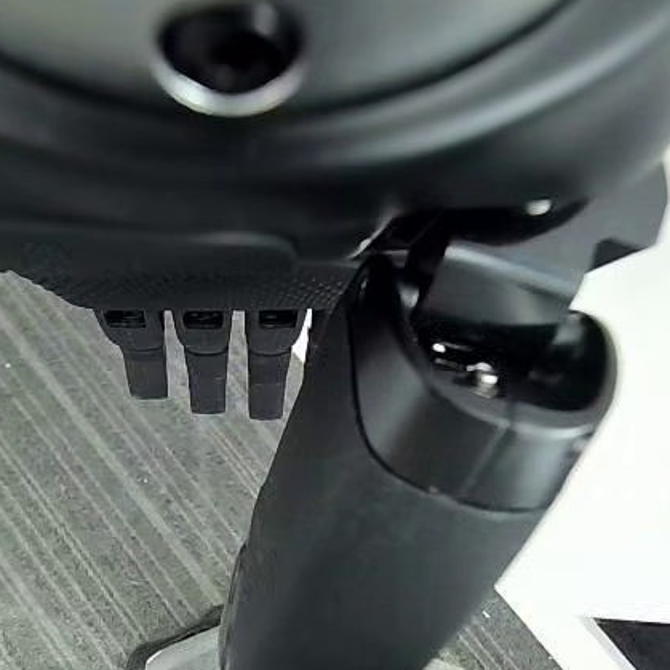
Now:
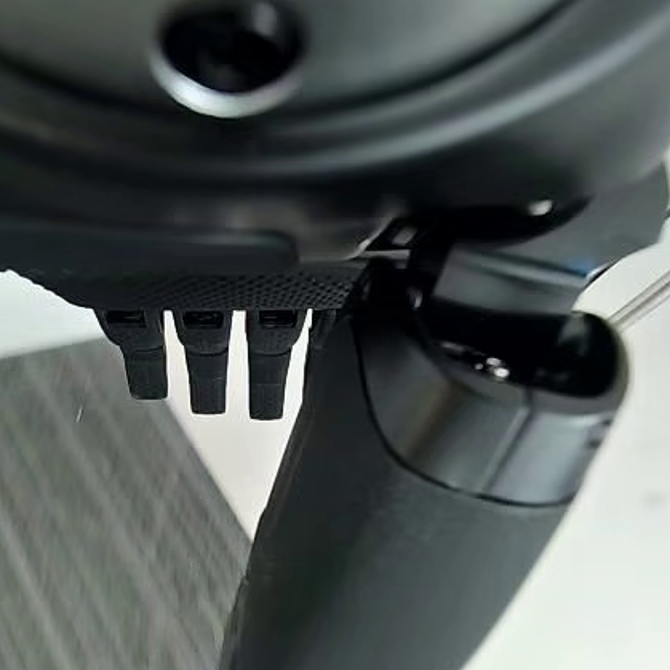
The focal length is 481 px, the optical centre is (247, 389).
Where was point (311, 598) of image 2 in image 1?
on the gripper
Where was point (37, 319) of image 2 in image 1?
hidden
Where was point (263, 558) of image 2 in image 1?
on the gripper
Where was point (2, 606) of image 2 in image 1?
[67, 397]
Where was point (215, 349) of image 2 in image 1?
on the gripper
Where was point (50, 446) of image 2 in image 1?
hidden
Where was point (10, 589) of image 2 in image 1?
[72, 382]
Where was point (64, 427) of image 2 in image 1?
hidden
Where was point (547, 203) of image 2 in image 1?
on the gripper
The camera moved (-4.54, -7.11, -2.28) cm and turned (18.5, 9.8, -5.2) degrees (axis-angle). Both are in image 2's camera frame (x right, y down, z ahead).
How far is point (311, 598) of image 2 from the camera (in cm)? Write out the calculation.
In image 1: it moves with the camera, so can't triangulate
Estimated depth ≈ 6.9 cm
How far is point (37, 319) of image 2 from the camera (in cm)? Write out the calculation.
In image 1: hidden, so can't triangulate
Estimated depth ≈ 63.9 cm
